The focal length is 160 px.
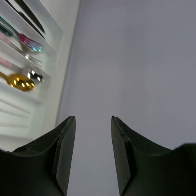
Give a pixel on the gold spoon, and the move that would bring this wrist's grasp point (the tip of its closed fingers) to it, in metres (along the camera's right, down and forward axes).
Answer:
[20,81], offset (-0.182, -0.059, 0.232)

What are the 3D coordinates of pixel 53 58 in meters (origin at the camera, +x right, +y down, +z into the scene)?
(-0.137, -0.119, 0.487)

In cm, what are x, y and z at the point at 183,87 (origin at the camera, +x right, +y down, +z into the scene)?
(24.3, -3.1, 46.1)

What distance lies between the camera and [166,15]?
557 mm

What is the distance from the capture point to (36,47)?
431mm

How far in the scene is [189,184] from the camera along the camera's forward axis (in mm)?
34

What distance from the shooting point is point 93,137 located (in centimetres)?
51.0

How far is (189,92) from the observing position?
45.2cm

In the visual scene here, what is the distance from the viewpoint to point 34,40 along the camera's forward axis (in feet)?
1.41

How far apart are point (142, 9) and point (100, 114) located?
16.78 inches

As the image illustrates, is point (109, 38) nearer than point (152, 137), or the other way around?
point (152, 137)

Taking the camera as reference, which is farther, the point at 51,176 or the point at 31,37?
the point at 31,37

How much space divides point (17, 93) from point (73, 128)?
0.31m

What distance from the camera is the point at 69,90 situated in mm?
601

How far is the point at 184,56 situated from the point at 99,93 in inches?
11.20

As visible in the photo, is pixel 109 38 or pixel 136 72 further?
pixel 109 38

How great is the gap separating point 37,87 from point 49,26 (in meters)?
0.20

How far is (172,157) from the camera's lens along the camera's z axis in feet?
0.13
